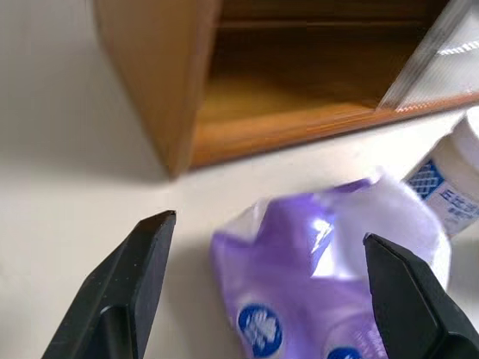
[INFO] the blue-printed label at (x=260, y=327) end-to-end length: 2.3 centimetres
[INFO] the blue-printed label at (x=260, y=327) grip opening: 1.5 centimetres
